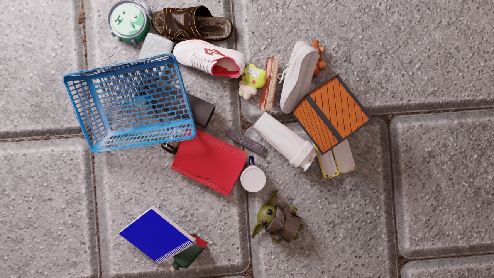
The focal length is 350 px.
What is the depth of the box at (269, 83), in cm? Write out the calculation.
Edge pixels: (273, 55), (265, 111)
True size parallel to the image plane: about 18.5 cm
Size in pixels = sqrt((273 - 265)^2 + (111 - 55)^2) = 57 px
Depth = focal length * true size / size in pixels = 350 * 18.5 / 57 = 113.6 cm
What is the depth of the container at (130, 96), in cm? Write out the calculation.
Edge pixels: (75, 116), (186, 94)
True size parallel to the image plane: about 34.3 cm
Size in pixels = sqrt((186 - 75)^2 + (116 - 94)^2) = 113 px
Depth = focal length * true size / size in pixels = 350 * 34.3 / 113 = 106.2 cm
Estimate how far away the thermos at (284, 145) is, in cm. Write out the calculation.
Edge pixels: (255, 122), (312, 161)
True size parallel to the image plane: about 22.4 cm
Size in pixels = sqrt((312 - 255)^2 + (161 - 122)^2) = 69 px
Depth = focal length * true size / size in pixels = 350 * 22.4 / 69 = 113.6 cm
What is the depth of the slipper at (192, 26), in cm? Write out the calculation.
Edge pixels: (152, 25), (231, 22)
True size parallel to the image plane: about 25.6 cm
Size in pixels = sqrt((231 - 152)^2 + (25 - 22)^2) = 79 px
Depth = focal length * true size / size in pixels = 350 * 25.6 / 79 = 113.4 cm
